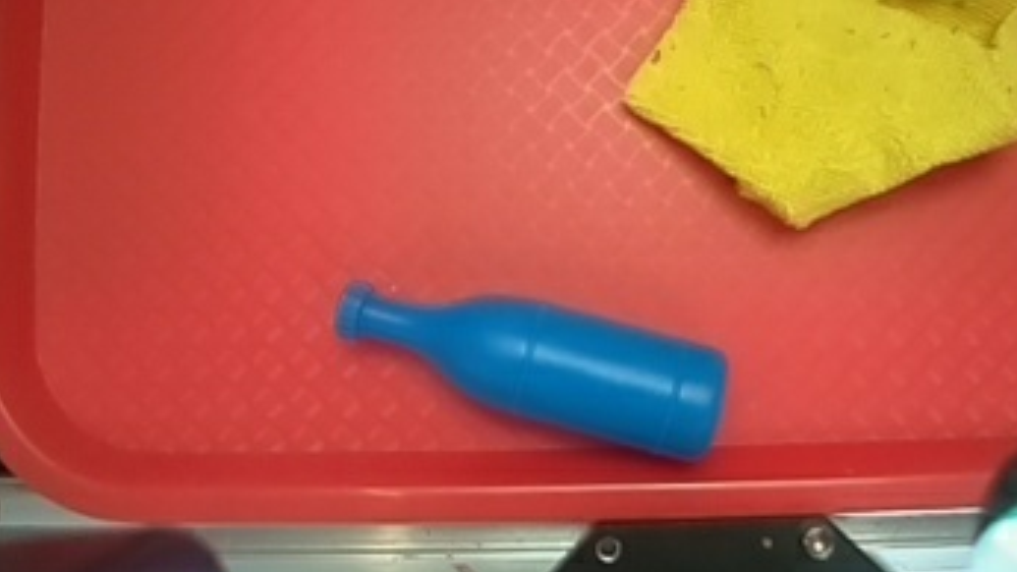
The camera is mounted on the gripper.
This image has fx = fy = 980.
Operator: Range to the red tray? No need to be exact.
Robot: about 293 millimetres
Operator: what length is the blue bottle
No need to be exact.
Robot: about 114 millimetres
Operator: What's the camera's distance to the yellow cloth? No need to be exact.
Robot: about 267 millimetres
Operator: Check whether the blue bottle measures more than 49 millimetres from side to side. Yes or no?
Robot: no
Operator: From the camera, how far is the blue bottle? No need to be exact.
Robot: about 266 millimetres
